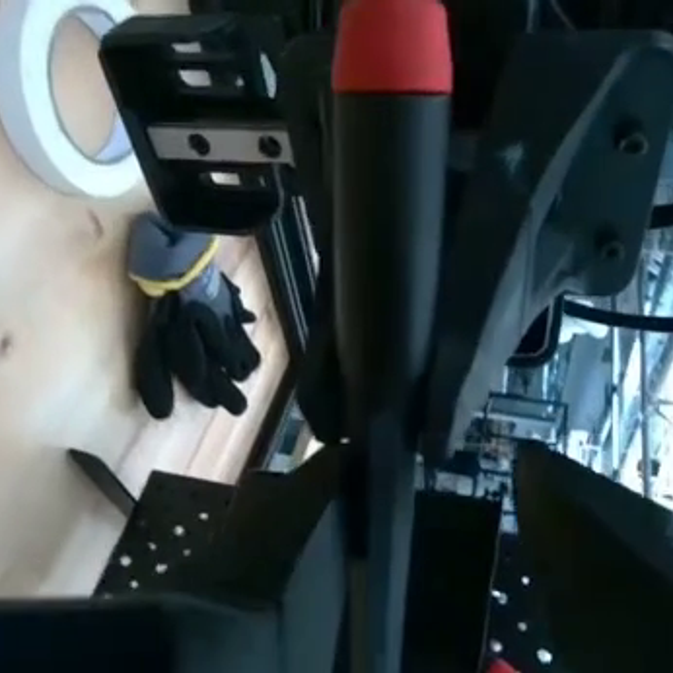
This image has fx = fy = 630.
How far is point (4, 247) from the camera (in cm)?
31.1
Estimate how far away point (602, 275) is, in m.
0.135
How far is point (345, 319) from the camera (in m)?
0.089
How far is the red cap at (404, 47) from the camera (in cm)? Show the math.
Real span: about 1.3 cm
Opposite edges: (335, 47), (450, 47)
Span in the image = 450 - 335 = 115 px
Distance = focal length * real span / span in the image = 630 * 1.3 / 115 = 7.1 cm
